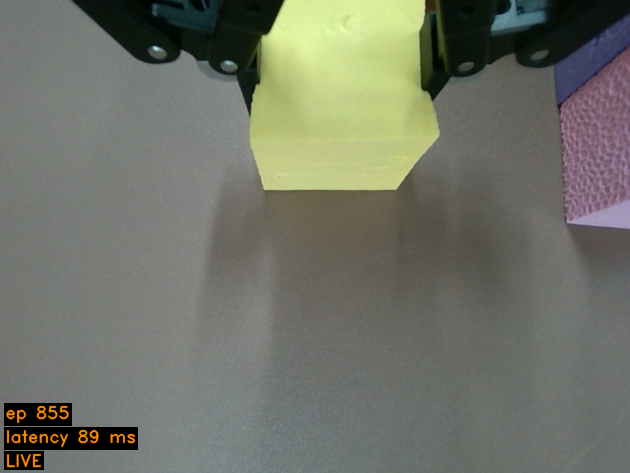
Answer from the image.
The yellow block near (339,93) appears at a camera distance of 127 millimeters.
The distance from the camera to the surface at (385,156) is 139 millimeters.
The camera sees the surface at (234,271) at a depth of 172 millimeters.
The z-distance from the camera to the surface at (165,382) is 163 millimeters.
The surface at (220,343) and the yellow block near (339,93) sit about 113 millimeters from each other.
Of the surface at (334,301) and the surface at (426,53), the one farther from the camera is the surface at (334,301).
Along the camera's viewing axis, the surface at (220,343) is 166 millimeters out.
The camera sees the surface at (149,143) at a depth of 186 millimeters.
